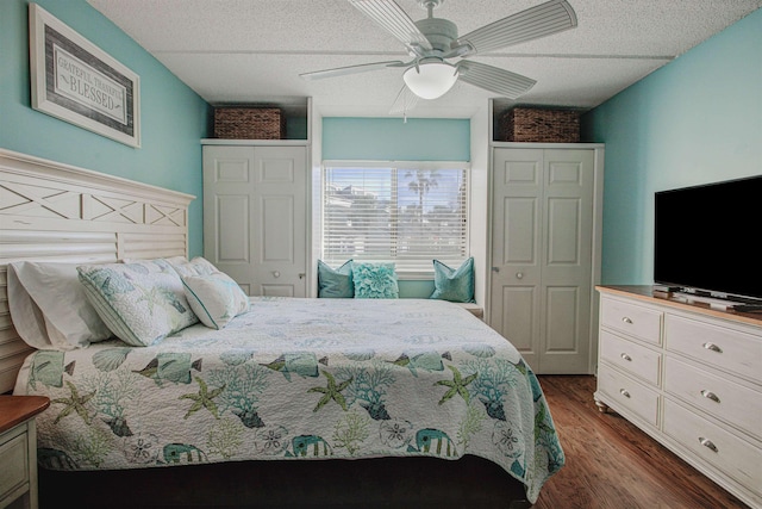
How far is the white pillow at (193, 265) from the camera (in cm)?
248.8
